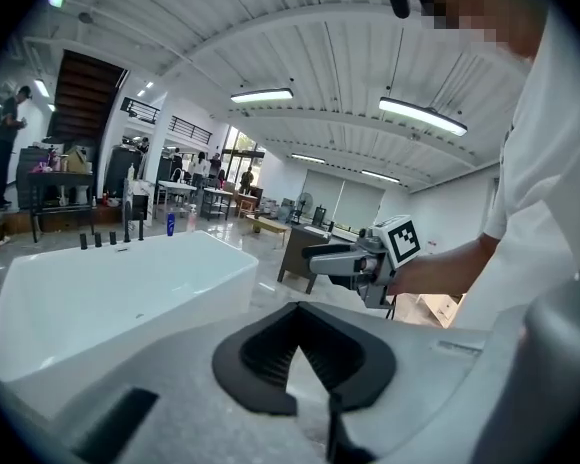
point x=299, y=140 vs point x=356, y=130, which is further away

Point x=299, y=140

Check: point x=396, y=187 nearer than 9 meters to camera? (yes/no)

Yes

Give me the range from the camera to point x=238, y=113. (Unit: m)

3.14 meters

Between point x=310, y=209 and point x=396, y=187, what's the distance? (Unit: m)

3.08 meters

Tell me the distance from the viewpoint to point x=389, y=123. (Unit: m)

2.04 meters

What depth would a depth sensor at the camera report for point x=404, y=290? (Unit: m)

0.23 meters

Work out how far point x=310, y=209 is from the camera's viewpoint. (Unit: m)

5.27 meters

